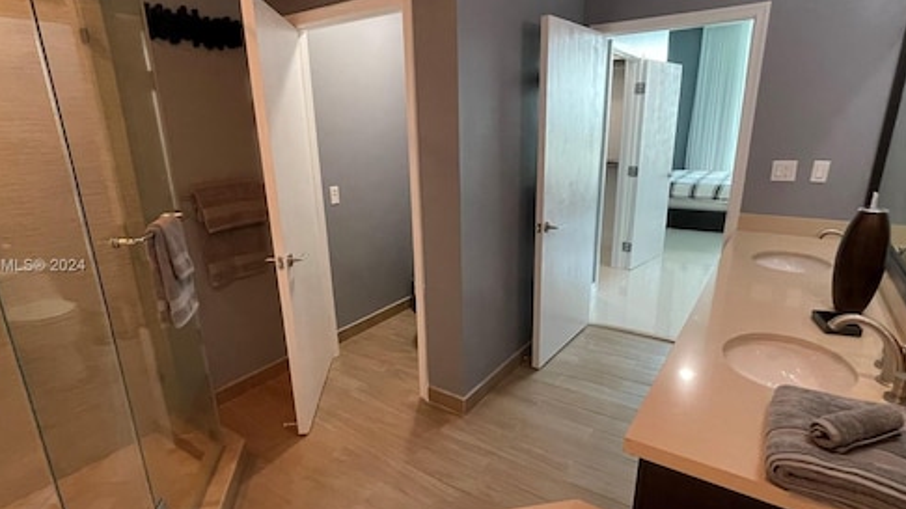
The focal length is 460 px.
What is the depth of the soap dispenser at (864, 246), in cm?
137.8
